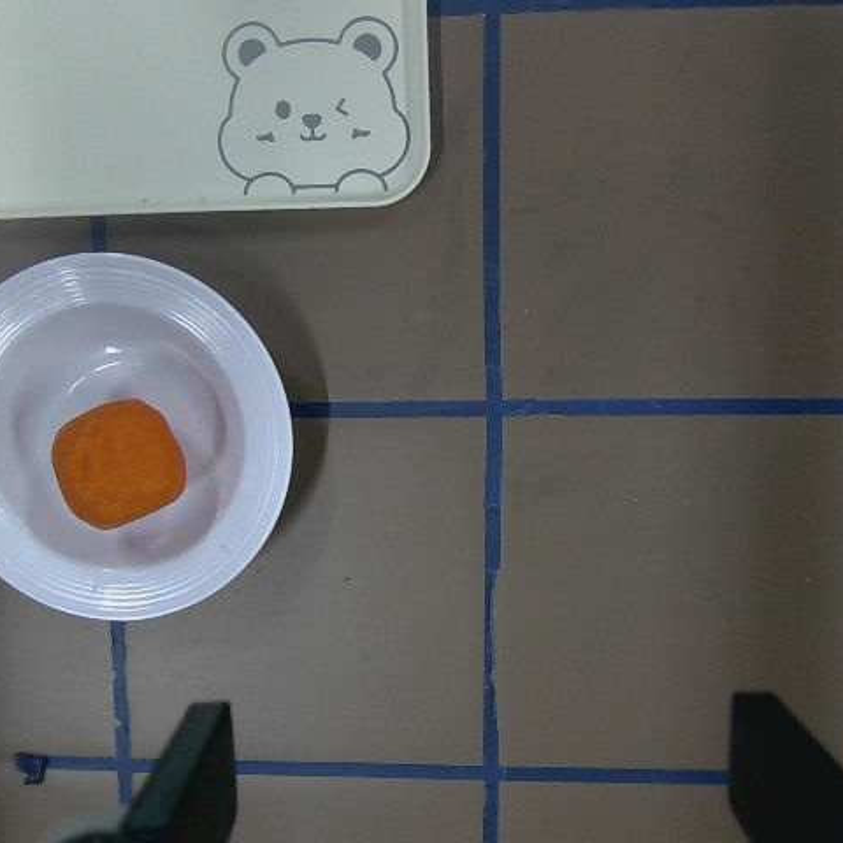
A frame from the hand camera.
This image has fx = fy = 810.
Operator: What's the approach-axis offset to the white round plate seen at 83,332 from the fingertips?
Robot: About 33.9 centimetres.
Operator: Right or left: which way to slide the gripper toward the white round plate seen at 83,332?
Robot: Left.
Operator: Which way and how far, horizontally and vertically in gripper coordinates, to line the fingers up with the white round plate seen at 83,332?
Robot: Left by 21.4 centimetres, up by 8.1 centimetres.
